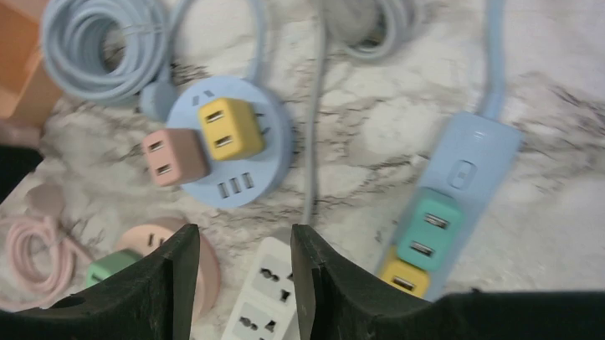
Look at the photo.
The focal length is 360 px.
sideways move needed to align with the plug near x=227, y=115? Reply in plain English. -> The lateral move that lines the hand up with the plug near x=227, y=115 is 1.6 cm to the left.
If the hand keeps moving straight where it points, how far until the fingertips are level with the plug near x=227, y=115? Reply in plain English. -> Counting only the direction the gripper points, the plug near x=227, y=115 is ahead of the jaw tips by 10.9 cm.
